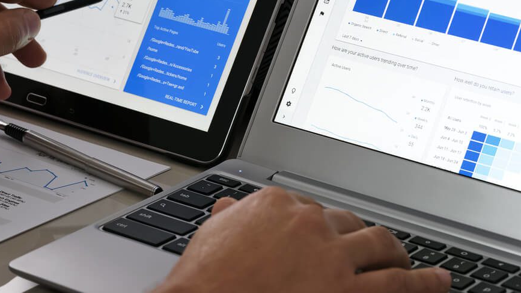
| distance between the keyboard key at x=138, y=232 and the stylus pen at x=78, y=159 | 10.2 cm |
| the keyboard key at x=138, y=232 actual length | 3.3 cm |
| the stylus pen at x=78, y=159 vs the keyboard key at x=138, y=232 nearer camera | the keyboard key |
